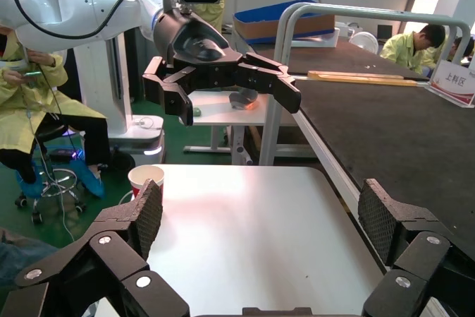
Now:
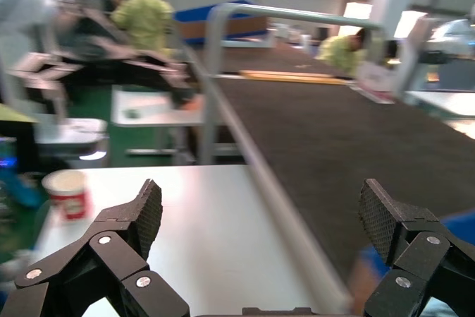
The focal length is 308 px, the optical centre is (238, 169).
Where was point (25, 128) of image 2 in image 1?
[97, 123]
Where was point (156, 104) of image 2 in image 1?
[218, 103]
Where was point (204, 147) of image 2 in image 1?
[264, 147]
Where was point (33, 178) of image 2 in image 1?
[98, 169]
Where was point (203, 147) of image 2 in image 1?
[263, 147]
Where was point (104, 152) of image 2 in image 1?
[161, 148]
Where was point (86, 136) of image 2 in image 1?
[148, 132]
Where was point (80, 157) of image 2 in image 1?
[142, 152]
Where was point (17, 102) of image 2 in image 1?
[92, 99]
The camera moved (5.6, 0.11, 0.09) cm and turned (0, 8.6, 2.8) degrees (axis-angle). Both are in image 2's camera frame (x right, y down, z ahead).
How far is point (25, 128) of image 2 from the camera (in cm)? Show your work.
Match in image 1: (97, 123)
Lens distortion: small
With the camera's turn undone = (97, 123) rotated by (0, -8.6, -2.8) degrees = (34, 128)
Parallax in x = 34 - 25 = 9 px, too small to triangulate
Estimated depth ≈ 172.5 cm
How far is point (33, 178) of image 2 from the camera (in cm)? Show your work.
Match in image 1: (98, 169)
Lens distortion: small
With the camera's turn undone = (98, 169) rotated by (0, -8.6, -2.8) degrees = (38, 178)
Parallax in x = 38 - 33 = 5 px, too small to triangulate
Estimated depth ≈ 211.1 cm
